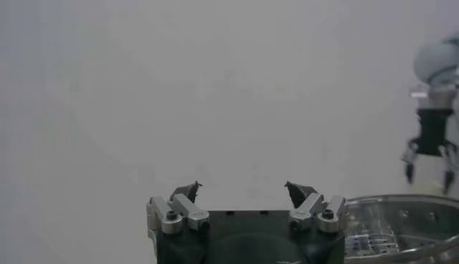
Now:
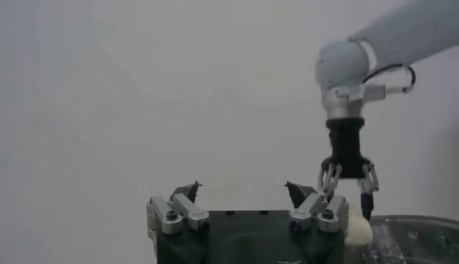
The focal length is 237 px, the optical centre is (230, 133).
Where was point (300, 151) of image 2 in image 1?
[294, 137]
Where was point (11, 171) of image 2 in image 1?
[2, 159]
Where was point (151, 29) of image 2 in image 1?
[143, 13]
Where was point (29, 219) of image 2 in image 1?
[22, 207]
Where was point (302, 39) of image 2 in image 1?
[296, 24]
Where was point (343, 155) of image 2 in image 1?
moved
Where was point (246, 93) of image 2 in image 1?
[240, 79]
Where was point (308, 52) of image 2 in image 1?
[303, 37]
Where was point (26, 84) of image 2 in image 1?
[14, 69]
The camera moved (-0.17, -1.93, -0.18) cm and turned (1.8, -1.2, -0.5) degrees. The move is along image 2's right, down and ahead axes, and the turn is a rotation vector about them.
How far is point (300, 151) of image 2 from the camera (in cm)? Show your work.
Same point in image 1: (294, 137)
Lens distortion: small
Without the rotation = (294, 137) rotated by (-1.8, 1.2, 0.5) degrees = (299, 145)
Parallax in y = 145 - 151 = -6 px, too small to triangulate
Depth by eye ~ 73.2 cm
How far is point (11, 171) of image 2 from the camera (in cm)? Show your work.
Same point in image 1: (2, 159)
Lens distortion: small
Without the rotation = (2, 159) rotated by (-1.8, 1.2, 0.5) degrees = (10, 164)
Parallax in y = 164 - 171 = -7 px, too small to triangulate
Depth by eye ~ 62.7 cm
